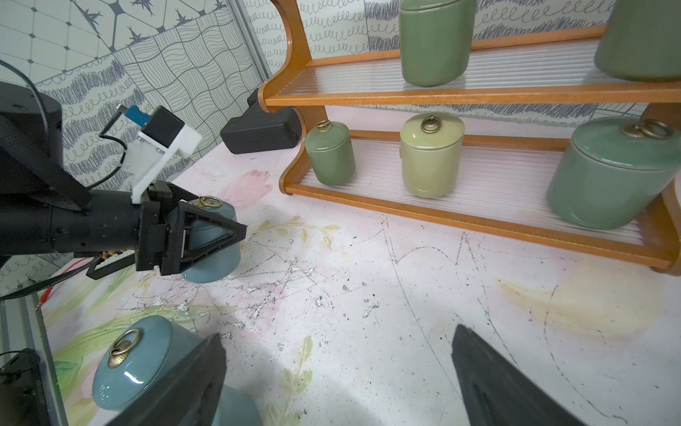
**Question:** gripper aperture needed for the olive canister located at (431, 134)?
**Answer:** 76mm

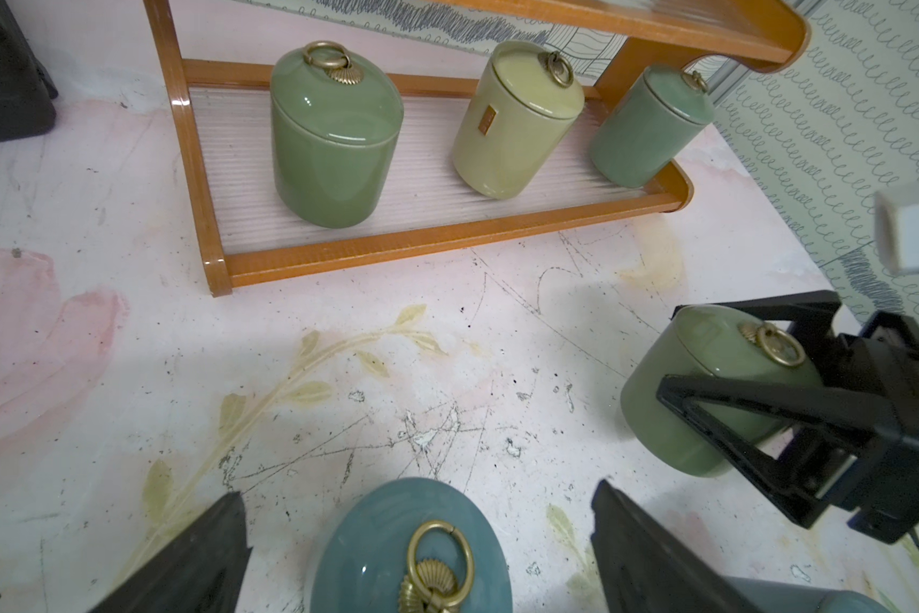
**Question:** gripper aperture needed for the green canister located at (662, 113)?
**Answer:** 75mm

